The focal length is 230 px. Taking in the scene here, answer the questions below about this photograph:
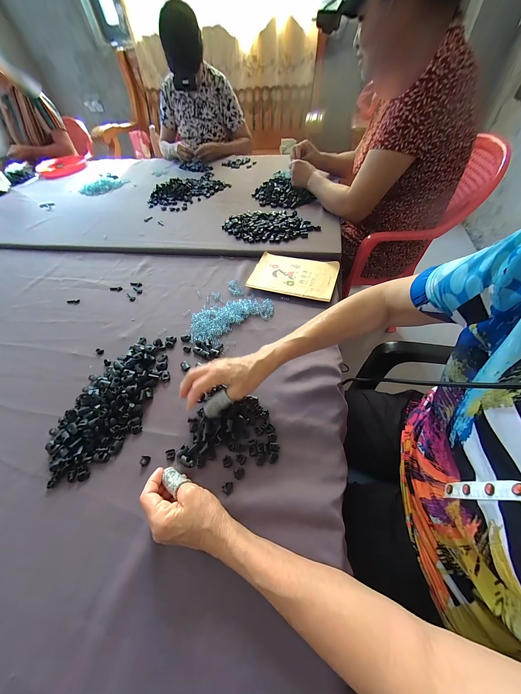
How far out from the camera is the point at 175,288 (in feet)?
2.014

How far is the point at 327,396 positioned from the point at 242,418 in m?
0.150

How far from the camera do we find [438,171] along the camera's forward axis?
622 mm

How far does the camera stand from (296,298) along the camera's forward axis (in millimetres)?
540

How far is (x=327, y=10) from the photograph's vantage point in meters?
0.599

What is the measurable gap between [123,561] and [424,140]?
39.30 inches

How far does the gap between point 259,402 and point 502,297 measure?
32.2cm

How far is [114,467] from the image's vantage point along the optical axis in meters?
0.352

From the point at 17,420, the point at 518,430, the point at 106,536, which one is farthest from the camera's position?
the point at 17,420

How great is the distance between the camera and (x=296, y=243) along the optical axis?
660 mm

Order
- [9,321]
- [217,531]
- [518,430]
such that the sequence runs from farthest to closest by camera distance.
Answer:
[9,321] > [217,531] > [518,430]

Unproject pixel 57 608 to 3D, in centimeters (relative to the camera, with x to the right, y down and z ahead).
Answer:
(-23.9, 30.8, 26.7)

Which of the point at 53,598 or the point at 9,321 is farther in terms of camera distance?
the point at 9,321

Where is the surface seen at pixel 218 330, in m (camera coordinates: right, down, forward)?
(-0.091, -0.037, 0.495)

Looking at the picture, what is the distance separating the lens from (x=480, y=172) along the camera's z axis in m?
0.703

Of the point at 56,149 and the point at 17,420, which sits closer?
the point at 17,420

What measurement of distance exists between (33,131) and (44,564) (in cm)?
239.0

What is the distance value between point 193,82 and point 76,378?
1553 mm

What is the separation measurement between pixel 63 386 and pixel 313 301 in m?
0.548

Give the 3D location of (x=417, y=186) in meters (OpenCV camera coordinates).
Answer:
(0.453, -0.464, 0.657)

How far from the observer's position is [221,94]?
1.193 m

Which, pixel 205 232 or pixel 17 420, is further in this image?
pixel 205 232

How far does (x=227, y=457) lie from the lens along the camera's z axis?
1.119 feet
